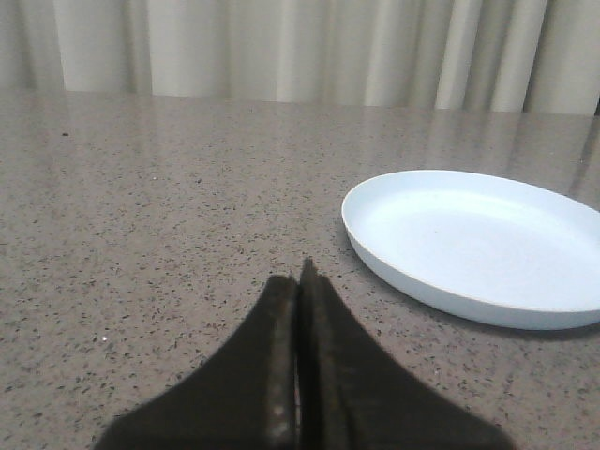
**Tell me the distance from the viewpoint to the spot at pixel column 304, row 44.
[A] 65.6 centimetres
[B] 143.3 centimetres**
A

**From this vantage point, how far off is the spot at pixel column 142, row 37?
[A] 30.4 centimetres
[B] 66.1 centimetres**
B

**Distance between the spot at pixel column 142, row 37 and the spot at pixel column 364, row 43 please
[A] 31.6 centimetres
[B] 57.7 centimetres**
A

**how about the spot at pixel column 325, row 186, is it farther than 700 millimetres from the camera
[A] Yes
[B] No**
B

